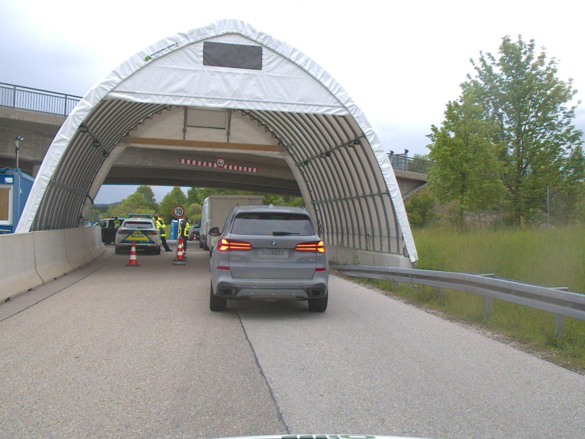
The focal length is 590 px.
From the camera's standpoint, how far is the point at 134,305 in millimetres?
10412

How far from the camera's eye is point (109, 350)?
272 inches

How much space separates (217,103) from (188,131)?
10064 millimetres

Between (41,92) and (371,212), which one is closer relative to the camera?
(371,212)

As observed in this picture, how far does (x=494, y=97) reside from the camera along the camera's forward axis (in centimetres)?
3178

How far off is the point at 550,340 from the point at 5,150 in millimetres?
30108

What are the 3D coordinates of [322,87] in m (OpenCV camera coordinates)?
(0.84, -3.52, 16.57)

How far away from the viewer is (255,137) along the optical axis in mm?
26266

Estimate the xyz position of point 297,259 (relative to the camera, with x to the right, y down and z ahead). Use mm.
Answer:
(69, 593, 9167)

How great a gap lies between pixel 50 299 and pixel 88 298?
0.73 metres

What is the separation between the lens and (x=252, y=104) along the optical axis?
52.8 feet

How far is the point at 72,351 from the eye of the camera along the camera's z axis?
6763mm

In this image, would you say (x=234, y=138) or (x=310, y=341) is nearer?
(x=310, y=341)

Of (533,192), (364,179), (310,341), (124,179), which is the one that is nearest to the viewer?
(310,341)

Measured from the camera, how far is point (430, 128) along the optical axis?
27548mm

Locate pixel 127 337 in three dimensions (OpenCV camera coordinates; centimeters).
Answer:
(-211, 144, 755)

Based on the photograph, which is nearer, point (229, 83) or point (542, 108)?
point (229, 83)

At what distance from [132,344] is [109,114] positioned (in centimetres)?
1343

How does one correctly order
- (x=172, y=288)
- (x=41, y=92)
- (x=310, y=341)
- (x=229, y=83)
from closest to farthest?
(x=310, y=341), (x=172, y=288), (x=229, y=83), (x=41, y=92)

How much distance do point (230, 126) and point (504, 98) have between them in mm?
16895

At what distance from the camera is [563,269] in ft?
37.1

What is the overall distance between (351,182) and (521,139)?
15.8 meters

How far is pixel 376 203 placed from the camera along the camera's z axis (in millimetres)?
19233
